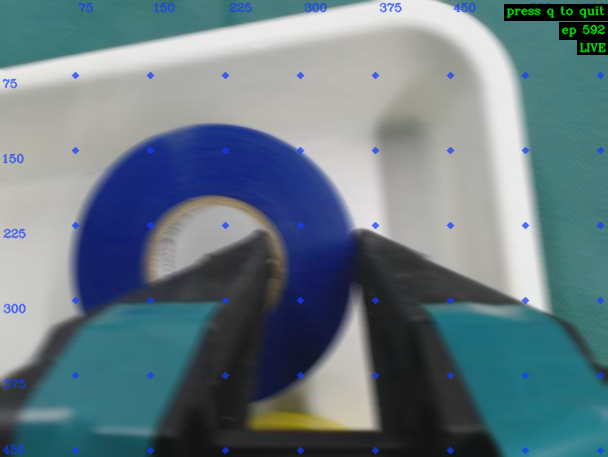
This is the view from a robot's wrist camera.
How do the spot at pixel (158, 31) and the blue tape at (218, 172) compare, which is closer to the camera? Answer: the blue tape at (218, 172)
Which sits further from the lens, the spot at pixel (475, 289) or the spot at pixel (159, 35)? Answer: the spot at pixel (159, 35)
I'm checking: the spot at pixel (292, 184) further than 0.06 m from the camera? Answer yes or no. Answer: yes
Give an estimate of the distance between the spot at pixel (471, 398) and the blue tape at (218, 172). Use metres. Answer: 0.087 m
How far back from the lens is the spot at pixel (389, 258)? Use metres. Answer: 0.130 m
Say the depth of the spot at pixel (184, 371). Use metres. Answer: 0.077 m
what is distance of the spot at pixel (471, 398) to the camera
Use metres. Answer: 0.072 m
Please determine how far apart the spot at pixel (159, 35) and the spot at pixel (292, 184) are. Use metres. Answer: 0.118 m
